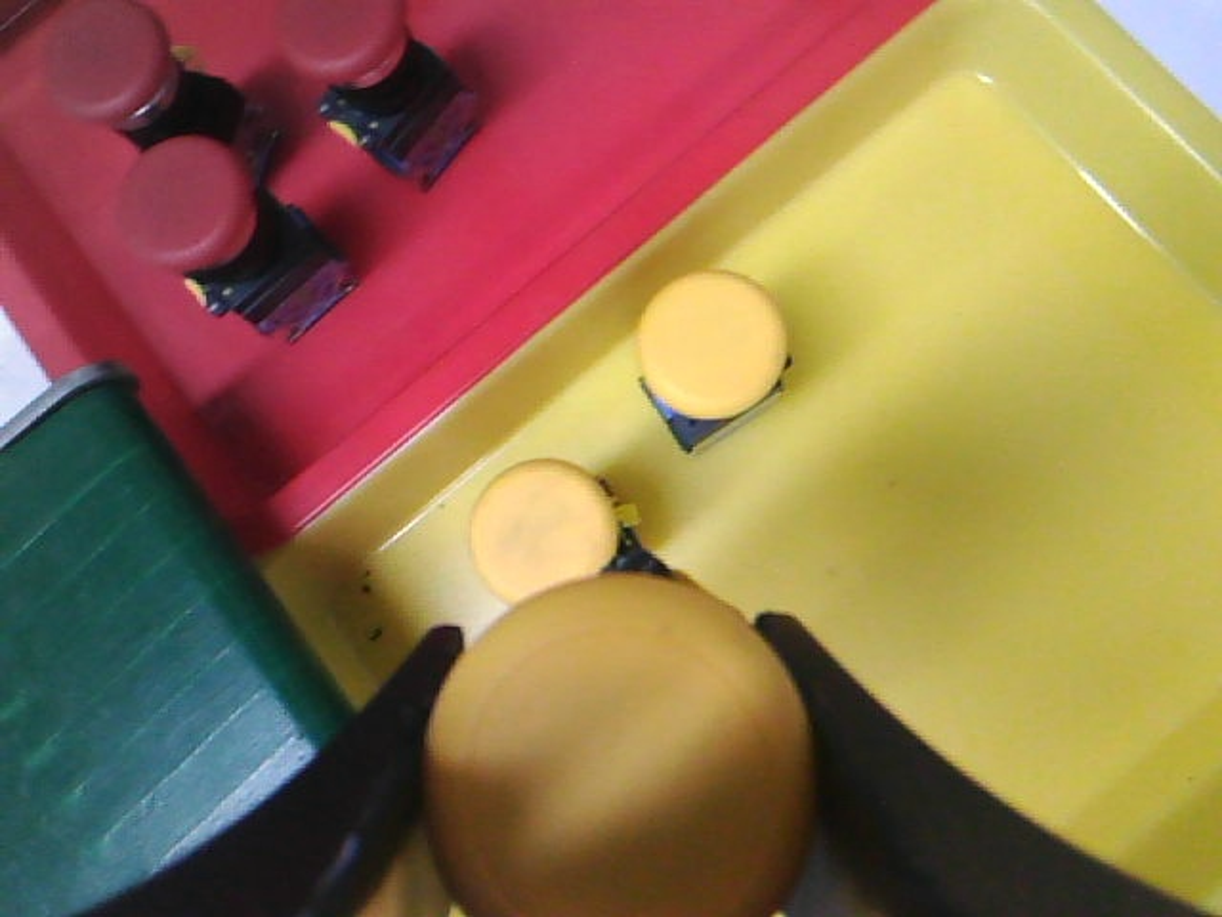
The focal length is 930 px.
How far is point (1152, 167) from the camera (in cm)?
28.0
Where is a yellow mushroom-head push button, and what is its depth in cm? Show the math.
Location: (621, 759)
Endpoints: (426, 745), (810, 745)
Apparent size = 810 - 426 = 384 px
Physical size ≈ 3.5 cm
Distance = focal length × physical size / apparent size = 930 × 3.5 / 384 = 8.5 cm
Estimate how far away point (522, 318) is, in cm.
28.3
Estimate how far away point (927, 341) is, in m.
0.296
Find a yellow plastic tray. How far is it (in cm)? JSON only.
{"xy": [978, 486], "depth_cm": 28.6}
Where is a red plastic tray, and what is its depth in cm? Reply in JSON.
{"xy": [625, 106], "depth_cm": 32.4}
